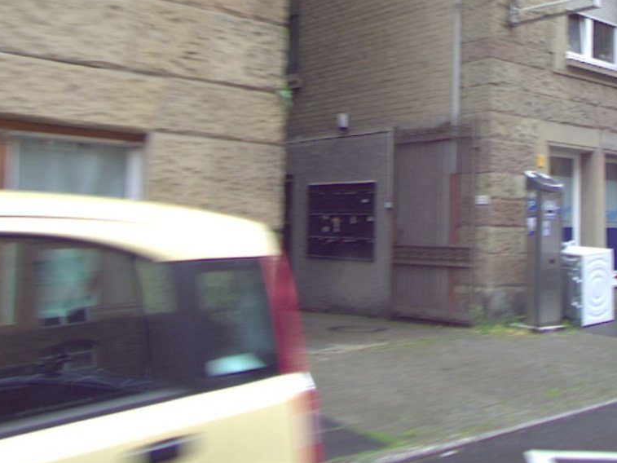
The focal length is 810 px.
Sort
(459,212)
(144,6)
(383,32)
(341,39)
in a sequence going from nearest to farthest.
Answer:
(144,6), (459,212), (383,32), (341,39)

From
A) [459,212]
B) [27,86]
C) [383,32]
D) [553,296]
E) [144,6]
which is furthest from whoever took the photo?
[383,32]

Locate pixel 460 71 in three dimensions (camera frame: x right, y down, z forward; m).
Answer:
(1.88, -1.89, 9.72)

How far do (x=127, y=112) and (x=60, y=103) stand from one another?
53cm

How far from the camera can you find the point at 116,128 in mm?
6671

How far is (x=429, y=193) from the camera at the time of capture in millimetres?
10084

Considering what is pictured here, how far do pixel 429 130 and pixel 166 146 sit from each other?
4253mm

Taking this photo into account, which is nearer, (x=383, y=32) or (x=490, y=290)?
(x=490, y=290)

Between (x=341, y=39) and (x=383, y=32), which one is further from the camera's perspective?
(x=341, y=39)

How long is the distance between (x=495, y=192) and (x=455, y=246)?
841 millimetres

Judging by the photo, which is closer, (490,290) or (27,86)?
(27,86)

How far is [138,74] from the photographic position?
6674 mm

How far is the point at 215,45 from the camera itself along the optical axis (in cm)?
708

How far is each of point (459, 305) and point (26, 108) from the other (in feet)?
18.1

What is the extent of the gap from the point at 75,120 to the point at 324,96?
603 centimetres

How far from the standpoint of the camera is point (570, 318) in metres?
9.32

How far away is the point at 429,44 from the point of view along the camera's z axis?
1019 centimetres

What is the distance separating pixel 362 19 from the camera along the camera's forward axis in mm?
11312

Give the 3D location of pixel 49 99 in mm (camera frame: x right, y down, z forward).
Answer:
(-1953, -970, 6280)

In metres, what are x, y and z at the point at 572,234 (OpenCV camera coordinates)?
(3.57, 0.04, 10.65)

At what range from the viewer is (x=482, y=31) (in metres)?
9.41

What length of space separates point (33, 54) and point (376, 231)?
5672 mm

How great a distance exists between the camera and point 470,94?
9.59 meters
